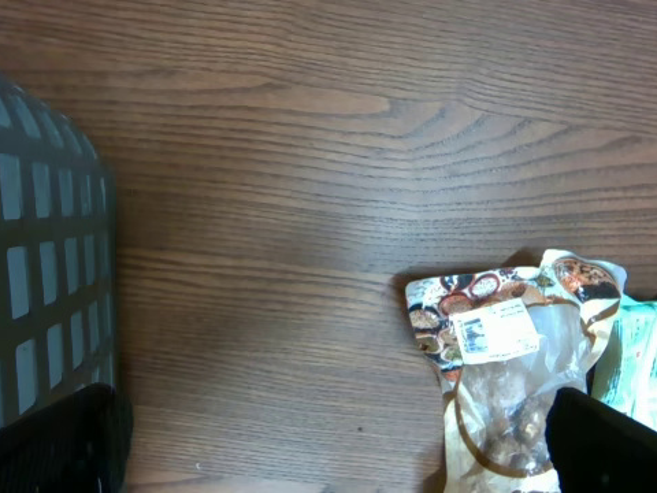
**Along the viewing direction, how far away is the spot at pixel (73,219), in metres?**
0.229

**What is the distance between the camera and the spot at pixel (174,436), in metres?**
0.325

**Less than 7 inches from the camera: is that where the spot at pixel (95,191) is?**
no

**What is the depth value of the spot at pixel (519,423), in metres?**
0.308

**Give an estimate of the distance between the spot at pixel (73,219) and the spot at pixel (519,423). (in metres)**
0.310

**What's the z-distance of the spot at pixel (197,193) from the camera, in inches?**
12.2

